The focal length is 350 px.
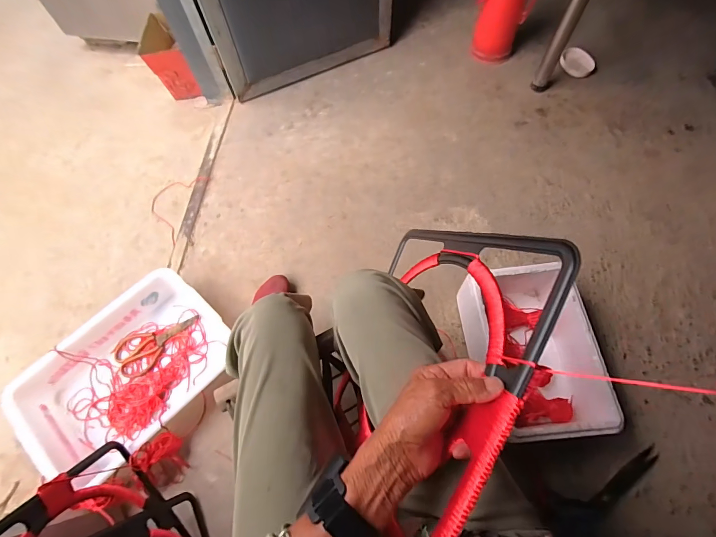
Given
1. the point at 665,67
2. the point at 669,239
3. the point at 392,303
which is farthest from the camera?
the point at 665,67

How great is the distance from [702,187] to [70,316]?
5.889 feet

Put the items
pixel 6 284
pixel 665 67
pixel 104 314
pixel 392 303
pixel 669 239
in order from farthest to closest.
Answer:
pixel 665 67 → pixel 6 284 → pixel 669 239 → pixel 104 314 → pixel 392 303

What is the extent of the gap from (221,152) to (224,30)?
32.8 centimetres

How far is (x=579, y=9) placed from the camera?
3.198ft

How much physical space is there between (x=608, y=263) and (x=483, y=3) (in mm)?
902

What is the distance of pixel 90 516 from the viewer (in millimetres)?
631

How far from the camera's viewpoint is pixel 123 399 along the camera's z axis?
0.814 meters

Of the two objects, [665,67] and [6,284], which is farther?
[665,67]

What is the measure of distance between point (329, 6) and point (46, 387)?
4.201 ft

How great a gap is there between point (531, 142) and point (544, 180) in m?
0.140

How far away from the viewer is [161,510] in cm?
66.0

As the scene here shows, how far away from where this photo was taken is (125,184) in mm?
1112

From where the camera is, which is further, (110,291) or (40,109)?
(40,109)

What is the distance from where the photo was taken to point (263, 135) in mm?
1132

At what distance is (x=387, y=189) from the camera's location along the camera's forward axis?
41.51 inches

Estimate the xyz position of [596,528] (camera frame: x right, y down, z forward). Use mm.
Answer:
(480, 523, 711)

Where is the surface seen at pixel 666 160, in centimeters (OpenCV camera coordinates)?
(93.9, -32.9, 107.6)

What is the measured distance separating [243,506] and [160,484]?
21.21 inches

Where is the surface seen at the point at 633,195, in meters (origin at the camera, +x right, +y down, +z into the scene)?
(0.792, -0.210, 1.017)

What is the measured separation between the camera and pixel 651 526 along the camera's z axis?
2.308 feet

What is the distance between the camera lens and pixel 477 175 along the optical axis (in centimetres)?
104.3

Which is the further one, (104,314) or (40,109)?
(40,109)
